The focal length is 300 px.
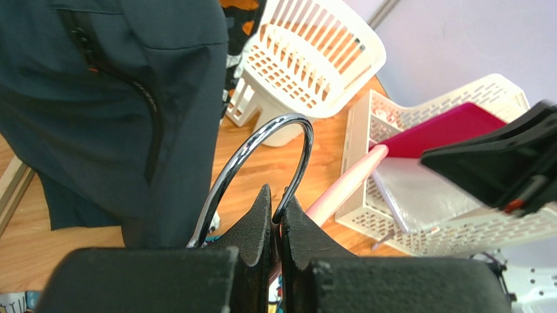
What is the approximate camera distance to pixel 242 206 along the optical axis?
0.533 m

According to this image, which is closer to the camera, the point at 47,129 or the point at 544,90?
the point at 47,129

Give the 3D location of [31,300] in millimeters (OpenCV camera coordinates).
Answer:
(-291, 169, 352)

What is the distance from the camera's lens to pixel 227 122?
60.4 centimetres

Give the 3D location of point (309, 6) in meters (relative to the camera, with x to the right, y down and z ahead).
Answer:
(0.078, -0.375, 0.746)

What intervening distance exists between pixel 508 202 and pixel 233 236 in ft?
0.984

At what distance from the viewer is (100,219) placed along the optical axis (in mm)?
415

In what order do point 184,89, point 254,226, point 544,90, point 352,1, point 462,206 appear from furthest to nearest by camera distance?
point 352,1
point 544,90
point 462,206
point 184,89
point 254,226

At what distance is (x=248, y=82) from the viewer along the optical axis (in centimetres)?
48.5

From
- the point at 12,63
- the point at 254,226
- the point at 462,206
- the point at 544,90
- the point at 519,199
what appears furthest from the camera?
the point at 544,90

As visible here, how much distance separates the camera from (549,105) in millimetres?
275

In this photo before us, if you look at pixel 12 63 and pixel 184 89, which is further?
pixel 12 63

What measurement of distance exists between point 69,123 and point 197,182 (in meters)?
0.146

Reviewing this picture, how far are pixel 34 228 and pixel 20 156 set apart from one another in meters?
0.094

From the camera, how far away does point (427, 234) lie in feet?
1.791

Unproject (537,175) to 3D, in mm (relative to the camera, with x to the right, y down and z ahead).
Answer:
(228, 17, 261)

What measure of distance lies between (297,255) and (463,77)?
0.922m

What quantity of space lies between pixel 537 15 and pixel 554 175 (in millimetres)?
637

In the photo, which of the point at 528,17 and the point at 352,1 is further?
the point at 352,1

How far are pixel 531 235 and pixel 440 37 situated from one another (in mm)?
592

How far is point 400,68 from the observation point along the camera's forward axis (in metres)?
0.963

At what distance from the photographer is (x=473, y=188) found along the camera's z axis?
0.303 meters

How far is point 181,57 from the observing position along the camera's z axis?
0.169m
